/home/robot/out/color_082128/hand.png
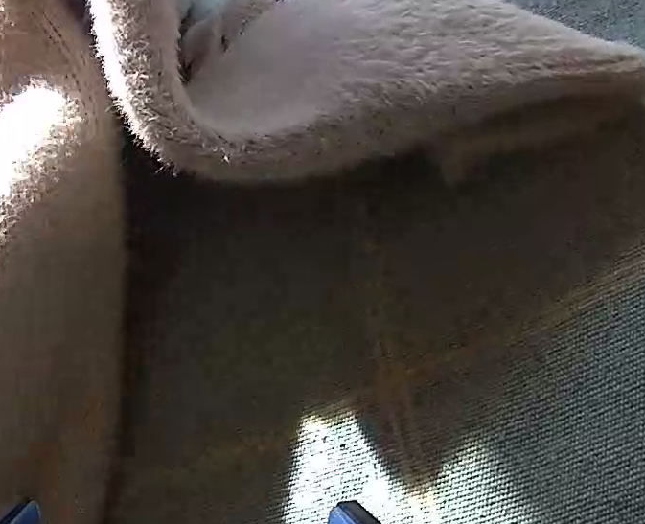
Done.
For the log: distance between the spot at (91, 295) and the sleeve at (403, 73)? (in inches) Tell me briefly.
Straight line: 5.1 inches.
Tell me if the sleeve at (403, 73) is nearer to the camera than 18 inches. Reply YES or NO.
YES
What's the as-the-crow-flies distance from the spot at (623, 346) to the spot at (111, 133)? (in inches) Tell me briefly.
7.1 inches
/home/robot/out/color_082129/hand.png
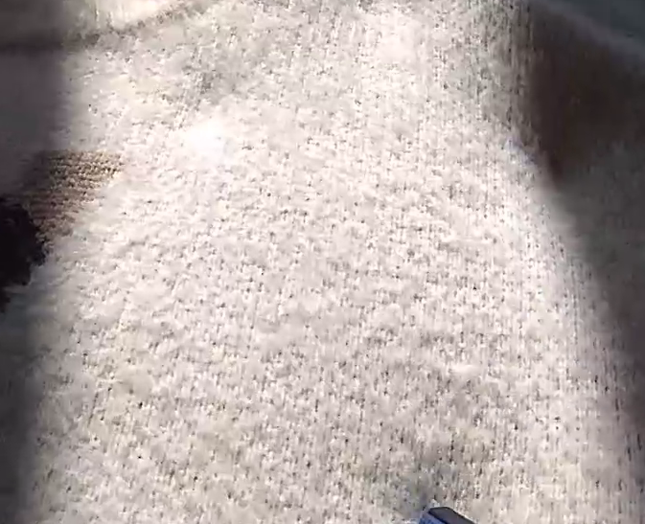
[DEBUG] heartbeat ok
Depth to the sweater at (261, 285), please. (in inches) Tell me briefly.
It's about 6.8 inches away.
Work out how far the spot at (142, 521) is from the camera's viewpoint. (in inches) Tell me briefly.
Roughly 5.4 inches from the viewpoint.
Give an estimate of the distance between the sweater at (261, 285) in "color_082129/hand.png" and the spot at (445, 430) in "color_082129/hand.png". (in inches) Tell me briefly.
I get 2.2 inches.
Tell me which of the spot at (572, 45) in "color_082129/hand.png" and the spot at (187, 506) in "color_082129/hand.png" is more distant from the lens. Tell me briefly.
The spot at (572, 45) in "color_082129/hand.png" is deeper.
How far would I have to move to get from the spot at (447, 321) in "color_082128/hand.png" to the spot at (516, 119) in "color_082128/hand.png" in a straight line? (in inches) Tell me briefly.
approx 2.6 inches
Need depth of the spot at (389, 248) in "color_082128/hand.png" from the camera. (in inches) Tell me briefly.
The depth is 9.4 inches.
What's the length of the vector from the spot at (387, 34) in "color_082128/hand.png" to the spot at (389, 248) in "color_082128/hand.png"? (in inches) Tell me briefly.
approx 2.8 inches
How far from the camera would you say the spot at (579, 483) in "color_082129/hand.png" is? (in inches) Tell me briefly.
The camera is 5.8 inches from the spot at (579, 483) in "color_082129/hand.png".
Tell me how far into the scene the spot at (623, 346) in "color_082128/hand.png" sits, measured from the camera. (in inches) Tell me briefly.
Roughly 7.3 inches.
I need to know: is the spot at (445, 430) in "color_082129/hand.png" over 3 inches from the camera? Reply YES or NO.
YES
